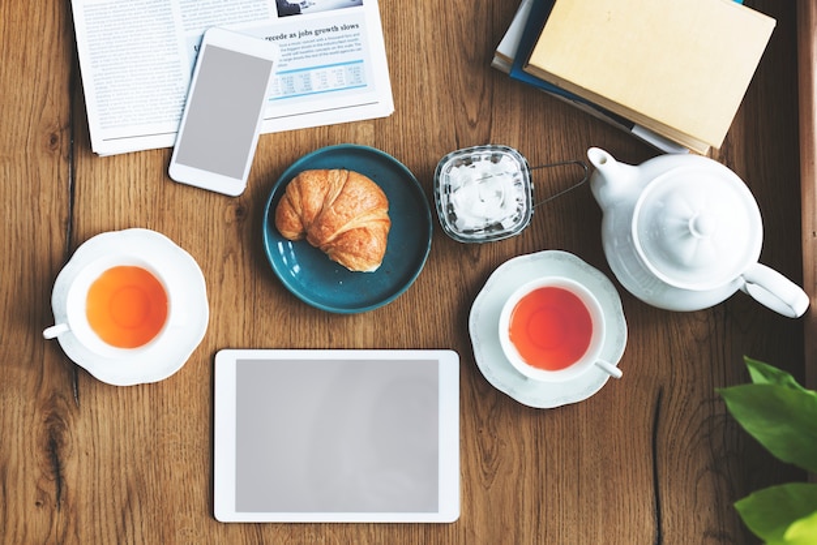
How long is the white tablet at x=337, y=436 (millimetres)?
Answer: 233
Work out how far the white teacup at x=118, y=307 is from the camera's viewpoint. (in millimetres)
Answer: 1153
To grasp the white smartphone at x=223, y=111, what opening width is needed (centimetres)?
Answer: 7.6
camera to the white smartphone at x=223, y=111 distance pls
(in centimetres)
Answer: 118.4
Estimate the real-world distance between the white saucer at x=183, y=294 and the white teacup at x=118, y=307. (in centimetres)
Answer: 6.3
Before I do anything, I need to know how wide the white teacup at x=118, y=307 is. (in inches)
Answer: 3.8
